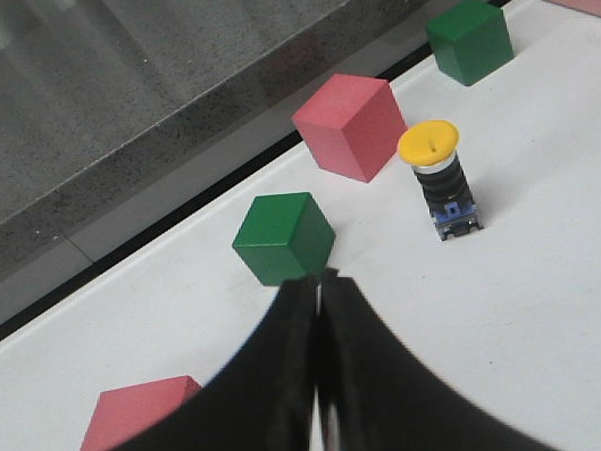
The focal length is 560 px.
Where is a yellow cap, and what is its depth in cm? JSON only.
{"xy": [427, 143], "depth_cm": 33.4}
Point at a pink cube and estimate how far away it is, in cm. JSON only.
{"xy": [350, 125], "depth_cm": 42.4}
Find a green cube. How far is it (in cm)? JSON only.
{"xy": [284, 240], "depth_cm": 37.3}
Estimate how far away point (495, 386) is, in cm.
29.3
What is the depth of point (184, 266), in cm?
48.1
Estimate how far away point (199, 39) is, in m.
0.58
